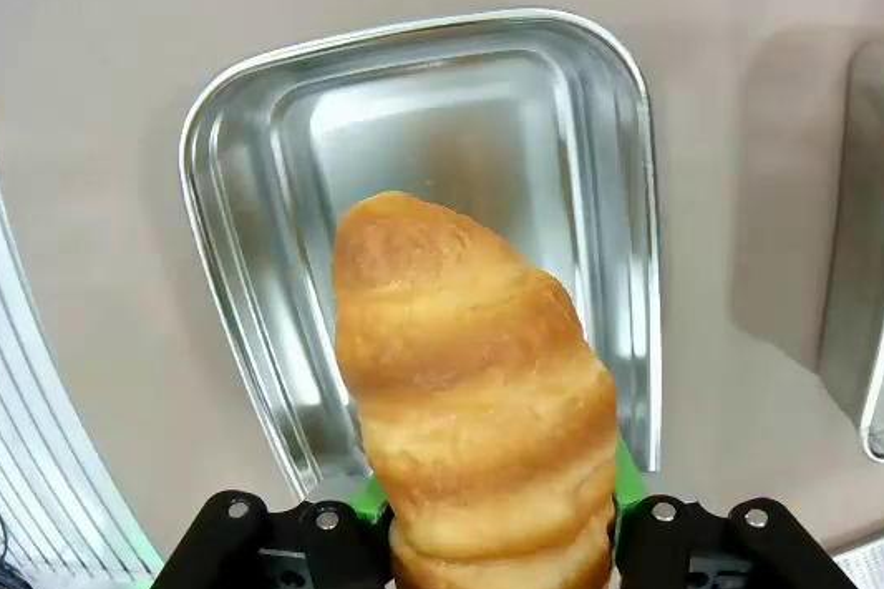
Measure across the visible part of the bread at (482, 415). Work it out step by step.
True size ≈ 4.6 cm
Edges: (365, 447), (612, 381)
Size in the image = √((612 - 365)² + (447 - 381)²) = 256 px
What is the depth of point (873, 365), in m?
0.20
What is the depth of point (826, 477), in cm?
29.7
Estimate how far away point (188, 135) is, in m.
0.14
